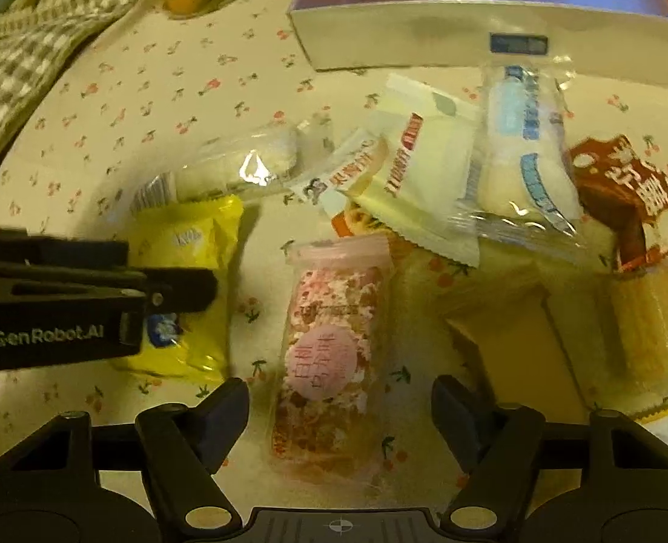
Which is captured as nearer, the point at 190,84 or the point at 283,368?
the point at 283,368

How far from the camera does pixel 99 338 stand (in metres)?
0.117

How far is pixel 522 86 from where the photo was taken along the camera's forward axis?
183 mm

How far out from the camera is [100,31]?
364mm

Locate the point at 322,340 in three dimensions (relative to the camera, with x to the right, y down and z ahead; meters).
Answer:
(-0.004, 0.024, 0.158)

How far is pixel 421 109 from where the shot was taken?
202 mm

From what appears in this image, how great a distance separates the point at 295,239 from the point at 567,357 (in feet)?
0.429

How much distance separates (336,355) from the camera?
0.153m

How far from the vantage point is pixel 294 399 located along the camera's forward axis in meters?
0.153

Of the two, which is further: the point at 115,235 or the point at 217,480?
the point at 115,235

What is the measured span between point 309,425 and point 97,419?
13.0 cm

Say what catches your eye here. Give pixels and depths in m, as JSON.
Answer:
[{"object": "pink snack packet", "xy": [332, 349], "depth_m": 0.155}]

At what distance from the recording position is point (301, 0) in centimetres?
22.9

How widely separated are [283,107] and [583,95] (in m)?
0.171

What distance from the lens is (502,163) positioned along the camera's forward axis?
6.49 inches

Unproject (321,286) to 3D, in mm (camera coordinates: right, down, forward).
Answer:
(-5, 6, 169)

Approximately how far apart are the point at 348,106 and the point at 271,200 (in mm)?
70

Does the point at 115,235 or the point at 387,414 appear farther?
the point at 115,235
